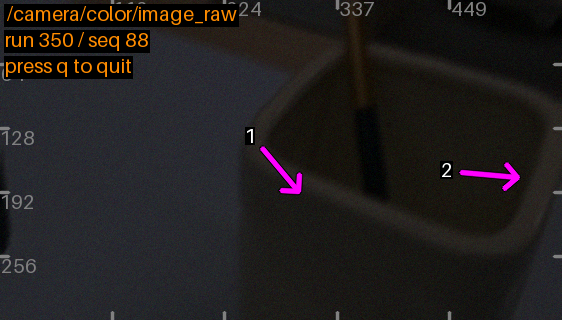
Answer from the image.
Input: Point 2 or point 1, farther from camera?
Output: point 2
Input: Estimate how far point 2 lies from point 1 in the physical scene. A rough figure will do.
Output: 0.08 metres
